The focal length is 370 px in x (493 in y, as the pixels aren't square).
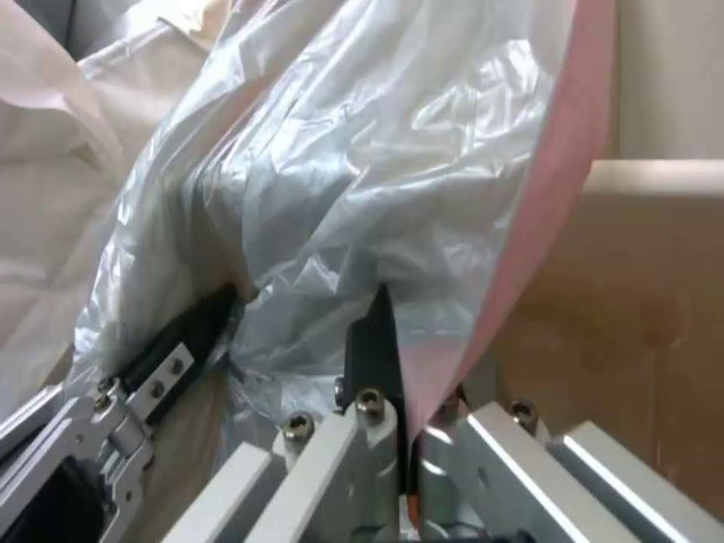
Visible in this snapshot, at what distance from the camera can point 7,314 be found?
0.980ft

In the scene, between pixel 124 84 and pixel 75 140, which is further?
pixel 124 84

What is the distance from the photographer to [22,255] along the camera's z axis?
0.293 meters

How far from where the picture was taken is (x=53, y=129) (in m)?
0.285

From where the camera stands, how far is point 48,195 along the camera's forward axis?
0.979 feet

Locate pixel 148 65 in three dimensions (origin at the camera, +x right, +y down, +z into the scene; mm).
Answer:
(-254, -182, 430)

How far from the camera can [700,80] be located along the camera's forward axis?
0.448 metres

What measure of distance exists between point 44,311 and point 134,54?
23.9cm

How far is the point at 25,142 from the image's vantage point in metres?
0.276

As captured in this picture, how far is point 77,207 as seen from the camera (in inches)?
12.54

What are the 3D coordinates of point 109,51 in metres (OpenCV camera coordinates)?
(-0.286, -0.185, 0.409)

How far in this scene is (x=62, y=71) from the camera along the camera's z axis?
0.294 meters

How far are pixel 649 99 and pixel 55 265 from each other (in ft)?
2.243

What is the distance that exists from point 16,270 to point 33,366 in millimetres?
65

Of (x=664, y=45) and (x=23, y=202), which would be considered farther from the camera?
(x=664, y=45)

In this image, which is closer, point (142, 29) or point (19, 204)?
point (19, 204)

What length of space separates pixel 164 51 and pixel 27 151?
0.209 metres

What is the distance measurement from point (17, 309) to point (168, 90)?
241 mm

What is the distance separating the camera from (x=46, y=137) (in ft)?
0.932

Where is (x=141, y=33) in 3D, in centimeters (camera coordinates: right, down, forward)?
(-26.7, -21.4, 43.7)
